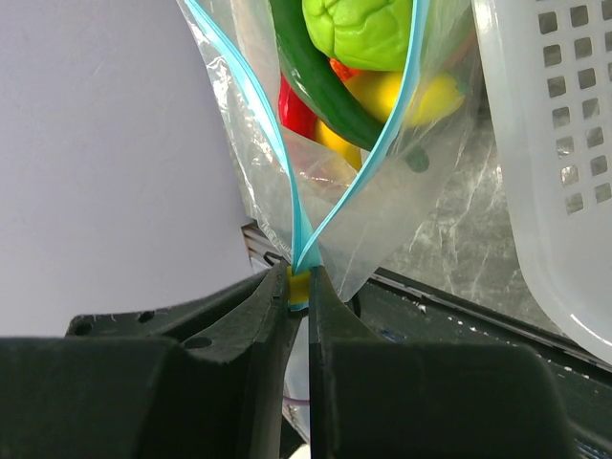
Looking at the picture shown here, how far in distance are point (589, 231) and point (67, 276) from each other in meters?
0.744

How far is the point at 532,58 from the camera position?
123 millimetres

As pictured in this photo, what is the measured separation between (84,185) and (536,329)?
683mm

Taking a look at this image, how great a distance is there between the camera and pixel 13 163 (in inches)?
23.14

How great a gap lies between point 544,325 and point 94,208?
0.680 m

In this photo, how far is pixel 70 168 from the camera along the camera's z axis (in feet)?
2.053

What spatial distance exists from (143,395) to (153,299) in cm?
77.2

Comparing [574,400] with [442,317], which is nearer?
[574,400]

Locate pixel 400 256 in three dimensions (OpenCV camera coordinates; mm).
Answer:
(88, 30, 381)

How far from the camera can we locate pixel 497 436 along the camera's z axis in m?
0.029

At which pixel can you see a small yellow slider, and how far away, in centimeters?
(298,285), 14.0 centimeters

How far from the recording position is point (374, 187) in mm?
175

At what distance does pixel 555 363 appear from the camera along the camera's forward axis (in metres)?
0.265

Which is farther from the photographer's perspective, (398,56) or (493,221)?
(493,221)

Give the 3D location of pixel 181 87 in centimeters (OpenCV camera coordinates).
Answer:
(-24.5, -26.0, 69.2)

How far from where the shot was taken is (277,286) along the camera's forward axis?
11.7 cm

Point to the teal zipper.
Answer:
[261, 101]

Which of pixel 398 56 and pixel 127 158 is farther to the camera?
pixel 127 158

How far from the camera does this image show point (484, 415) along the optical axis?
30 millimetres
